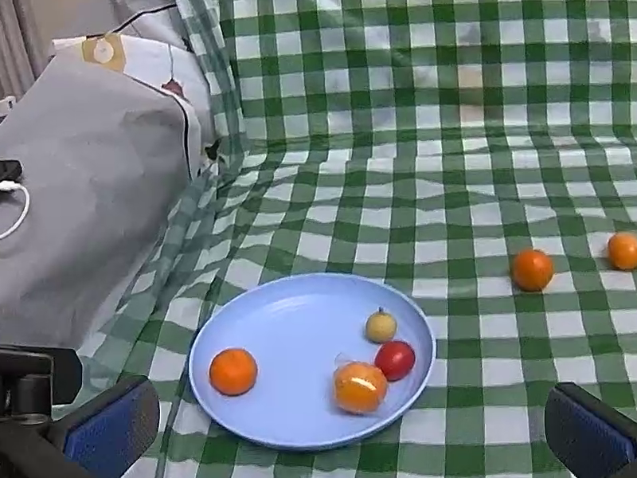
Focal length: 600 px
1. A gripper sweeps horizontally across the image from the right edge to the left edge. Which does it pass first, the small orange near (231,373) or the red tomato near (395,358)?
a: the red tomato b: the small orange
a
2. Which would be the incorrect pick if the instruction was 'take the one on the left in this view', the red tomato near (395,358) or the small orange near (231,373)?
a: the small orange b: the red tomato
b
